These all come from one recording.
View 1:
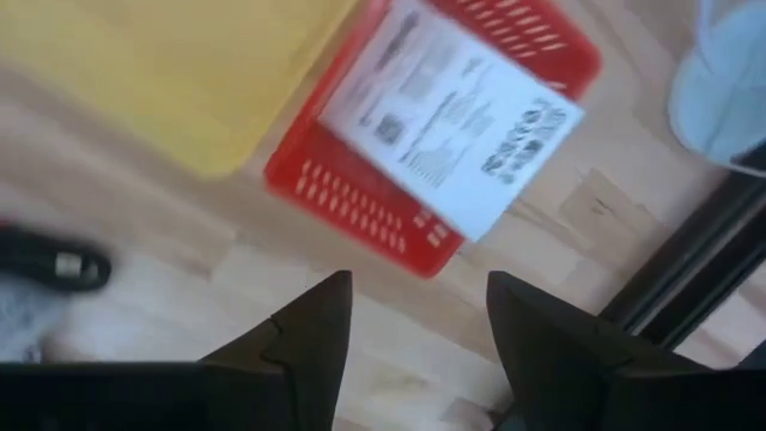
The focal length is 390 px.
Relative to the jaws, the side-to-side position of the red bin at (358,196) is 2.6 centimetres to the left.
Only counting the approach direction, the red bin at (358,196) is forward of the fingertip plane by 12.0 centimetres.
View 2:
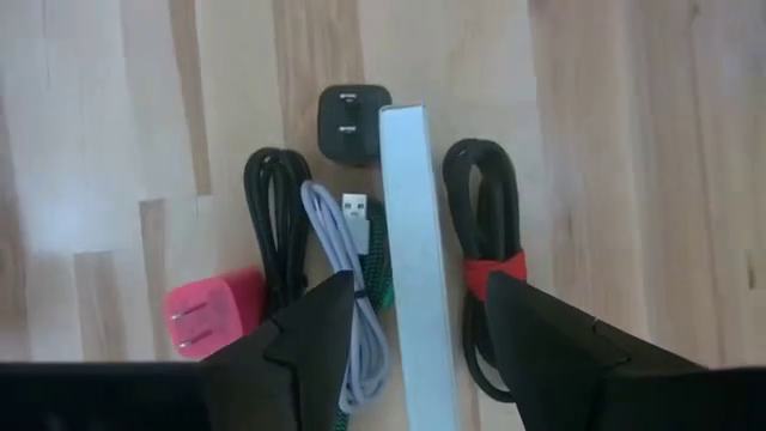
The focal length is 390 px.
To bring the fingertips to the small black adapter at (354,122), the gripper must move 2.3 centimetres to the left, 3.5 centimetres up and 7.6 centimetres forward.
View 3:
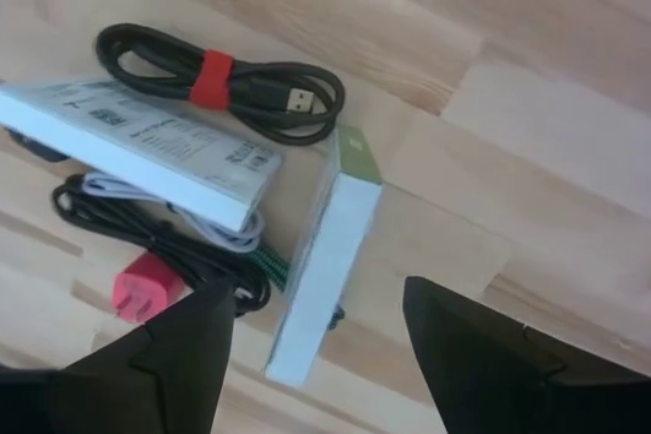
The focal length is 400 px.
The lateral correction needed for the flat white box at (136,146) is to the left.
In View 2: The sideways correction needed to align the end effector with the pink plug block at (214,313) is 8.7 centimetres to the left.
